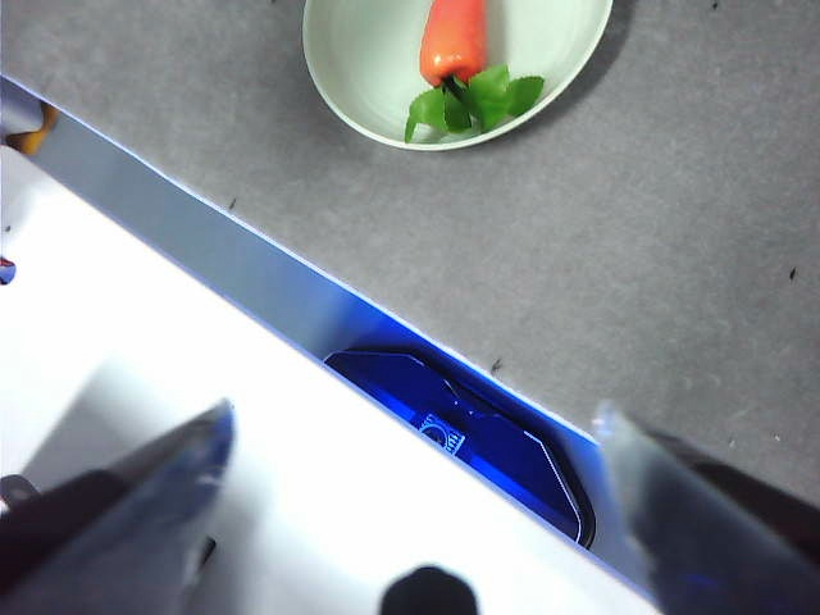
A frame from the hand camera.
fingertip offset to the carrot at (454, 44): Right by 2.1 centimetres, then up by 9.3 centimetres, then forward by 26.0 centimetres
